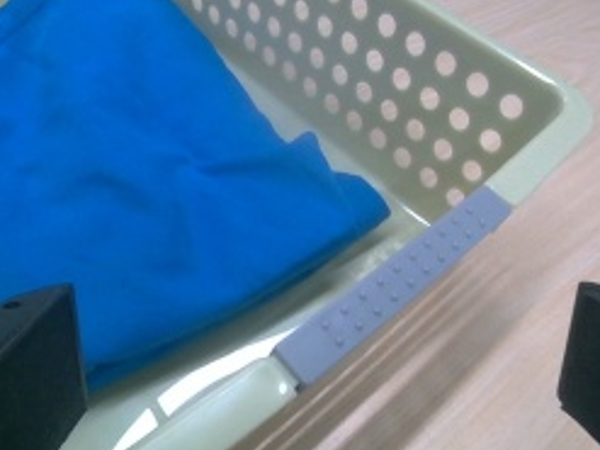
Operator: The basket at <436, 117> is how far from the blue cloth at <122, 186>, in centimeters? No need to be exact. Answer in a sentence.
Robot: The vector from the blue cloth at <122, 186> to the basket at <436, 117> has a length of 13 centimeters.
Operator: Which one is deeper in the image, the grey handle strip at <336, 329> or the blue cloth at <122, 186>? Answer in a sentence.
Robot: In terms of distance to the camera, between the blue cloth at <122, 186> and the grey handle strip at <336, 329> the larger belongs to the blue cloth.
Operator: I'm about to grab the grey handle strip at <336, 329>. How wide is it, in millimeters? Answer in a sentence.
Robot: A grasp on the grey handle strip at <336, 329> requires a jaw opening of about 10 millimeters.
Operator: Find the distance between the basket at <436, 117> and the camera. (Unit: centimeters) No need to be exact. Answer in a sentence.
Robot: The basket at <436, 117> appears at a camera distance of 21 centimeters.
